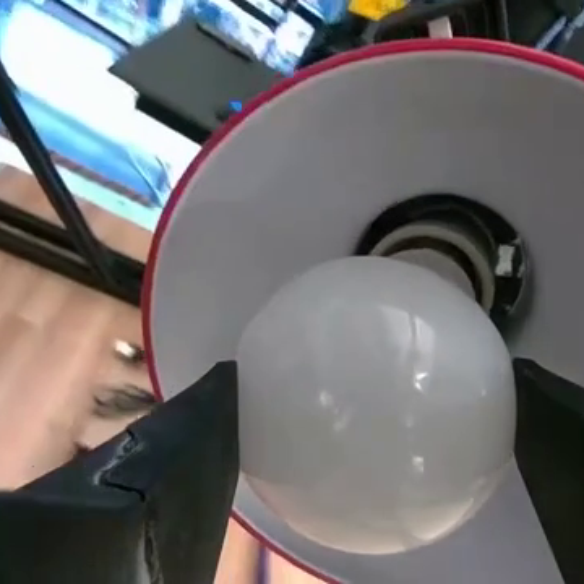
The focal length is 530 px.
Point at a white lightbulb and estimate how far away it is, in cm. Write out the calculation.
Pixel: (375, 359)
Opposite edges: (372, 258), (381, 553)
Size in pixels = √((381 - 372)² + (553 - 258)²) = 295 px
Actual size ≈ 5.6 cm
Depth = focal length · actual size / size in pixels = 530 · 5.6 / 295 = 10.1 cm
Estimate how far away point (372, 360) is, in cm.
9.4
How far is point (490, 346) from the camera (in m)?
0.10
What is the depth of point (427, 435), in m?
0.09
